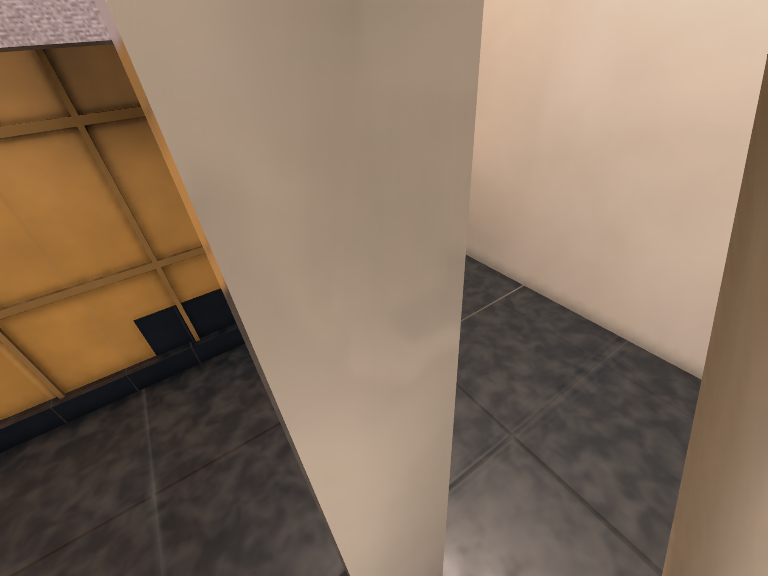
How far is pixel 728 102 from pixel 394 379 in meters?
0.772

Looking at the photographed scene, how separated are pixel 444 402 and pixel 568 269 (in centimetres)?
84.1

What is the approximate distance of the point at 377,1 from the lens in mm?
108

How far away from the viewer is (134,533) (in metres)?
0.609

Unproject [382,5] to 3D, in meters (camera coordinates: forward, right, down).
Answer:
(0.109, 0.000, -0.090)

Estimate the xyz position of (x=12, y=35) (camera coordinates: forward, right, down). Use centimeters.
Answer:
(38.4, -41.6, -28.3)

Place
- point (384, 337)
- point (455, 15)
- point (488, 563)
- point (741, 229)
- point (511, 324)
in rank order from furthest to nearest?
point (511, 324) > point (488, 563) > point (384, 337) > point (455, 15) > point (741, 229)

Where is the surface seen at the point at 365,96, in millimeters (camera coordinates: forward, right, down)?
(119, -6, -67)

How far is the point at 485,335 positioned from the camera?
3.074ft

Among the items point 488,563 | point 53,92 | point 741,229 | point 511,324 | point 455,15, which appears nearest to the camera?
point 741,229

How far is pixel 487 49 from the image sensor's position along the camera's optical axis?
900mm

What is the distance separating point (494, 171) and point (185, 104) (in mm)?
1058

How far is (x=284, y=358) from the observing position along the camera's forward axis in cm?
15.3

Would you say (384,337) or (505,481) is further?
(505,481)

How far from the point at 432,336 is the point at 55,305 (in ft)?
2.885

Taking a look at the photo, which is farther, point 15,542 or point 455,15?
point 15,542

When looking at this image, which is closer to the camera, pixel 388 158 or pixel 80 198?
pixel 388 158

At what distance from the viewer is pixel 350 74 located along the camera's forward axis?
0.372 feet

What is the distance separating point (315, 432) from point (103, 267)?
794 mm

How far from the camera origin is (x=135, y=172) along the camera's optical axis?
0.692m

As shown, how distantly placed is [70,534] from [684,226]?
4.269 ft

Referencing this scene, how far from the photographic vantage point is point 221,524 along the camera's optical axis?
610 millimetres

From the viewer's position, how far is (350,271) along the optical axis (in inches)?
5.96
